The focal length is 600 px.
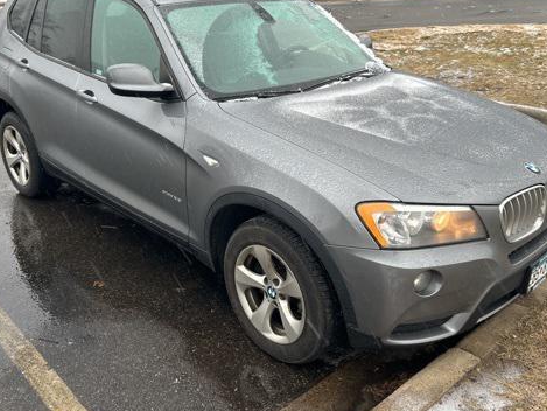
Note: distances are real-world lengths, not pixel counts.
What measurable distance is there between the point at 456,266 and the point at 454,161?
1.73ft

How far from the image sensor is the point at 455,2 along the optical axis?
21102 millimetres

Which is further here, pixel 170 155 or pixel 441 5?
pixel 441 5

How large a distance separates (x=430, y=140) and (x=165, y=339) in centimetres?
176

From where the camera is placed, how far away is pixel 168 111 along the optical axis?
3.29 metres

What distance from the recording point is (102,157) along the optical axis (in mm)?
3848

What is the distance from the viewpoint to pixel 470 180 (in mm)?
2652

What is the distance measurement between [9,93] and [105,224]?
127 centimetres

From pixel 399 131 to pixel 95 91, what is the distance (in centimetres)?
197

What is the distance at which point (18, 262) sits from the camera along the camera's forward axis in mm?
4163

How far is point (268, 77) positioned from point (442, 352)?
5.90 ft

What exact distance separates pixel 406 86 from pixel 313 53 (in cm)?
65

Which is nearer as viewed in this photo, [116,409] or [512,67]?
[116,409]

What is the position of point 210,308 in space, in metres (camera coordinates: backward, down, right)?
(-3.60, 0.61, -0.37)

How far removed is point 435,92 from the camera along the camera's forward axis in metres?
3.69

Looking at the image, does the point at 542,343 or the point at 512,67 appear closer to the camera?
the point at 542,343

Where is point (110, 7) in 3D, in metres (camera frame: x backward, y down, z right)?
(-3.87, -1.28, -1.06)

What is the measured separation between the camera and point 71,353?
3.21 m

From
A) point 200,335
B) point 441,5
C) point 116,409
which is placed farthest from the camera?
point 441,5

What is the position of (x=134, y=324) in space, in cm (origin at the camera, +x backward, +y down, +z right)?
(-346, 67, -78)

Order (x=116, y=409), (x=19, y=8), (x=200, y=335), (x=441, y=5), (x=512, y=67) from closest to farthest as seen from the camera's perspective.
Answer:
(x=116, y=409) → (x=200, y=335) → (x=19, y=8) → (x=512, y=67) → (x=441, y=5)

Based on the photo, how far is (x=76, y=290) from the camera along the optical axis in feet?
12.5

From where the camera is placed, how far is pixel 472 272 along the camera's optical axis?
2.55m
